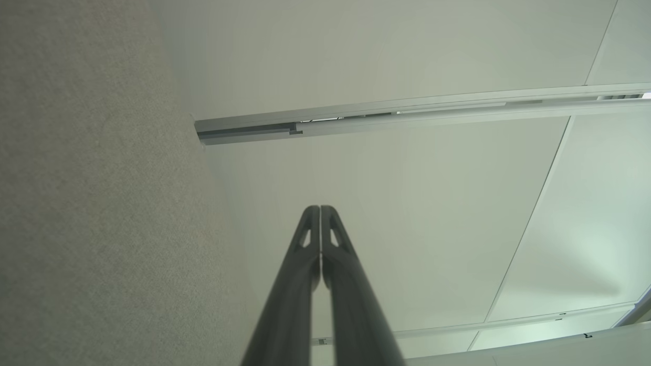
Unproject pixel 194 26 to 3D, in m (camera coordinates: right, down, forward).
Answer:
(-0.264, -0.316, 0.521)

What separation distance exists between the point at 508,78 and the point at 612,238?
0.931 m

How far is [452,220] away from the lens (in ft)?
2.852

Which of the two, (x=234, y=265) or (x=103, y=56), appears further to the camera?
(x=234, y=265)

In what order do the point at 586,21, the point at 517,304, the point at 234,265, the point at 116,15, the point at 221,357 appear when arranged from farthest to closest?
1. the point at 517,304
2. the point at 586,21
3. the point at 234,265
4. the point at 221,357
5. the point at 116,15

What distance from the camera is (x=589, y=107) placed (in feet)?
2.200

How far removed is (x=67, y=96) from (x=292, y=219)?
2.222 ft

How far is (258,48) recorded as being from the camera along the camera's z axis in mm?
553

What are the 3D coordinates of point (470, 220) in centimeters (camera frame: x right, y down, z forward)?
(49.2, 12.7, 87.2)

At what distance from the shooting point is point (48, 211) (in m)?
0.135

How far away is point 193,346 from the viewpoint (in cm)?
26.2

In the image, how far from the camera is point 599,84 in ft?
2.130

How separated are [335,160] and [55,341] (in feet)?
2.082

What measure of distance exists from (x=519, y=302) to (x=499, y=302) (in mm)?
111

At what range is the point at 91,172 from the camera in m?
0.167

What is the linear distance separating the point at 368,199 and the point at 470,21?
1.627 feet

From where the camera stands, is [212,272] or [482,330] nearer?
[212,272]

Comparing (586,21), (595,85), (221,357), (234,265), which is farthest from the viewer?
(595,85)

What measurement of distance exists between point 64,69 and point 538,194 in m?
1.111

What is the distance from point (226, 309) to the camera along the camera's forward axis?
363 millimetres

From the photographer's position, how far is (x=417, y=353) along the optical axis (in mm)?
1327

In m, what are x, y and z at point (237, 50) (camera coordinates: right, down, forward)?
(-0.187, -0.282, 0.552)

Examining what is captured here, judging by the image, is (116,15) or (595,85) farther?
(595,85)
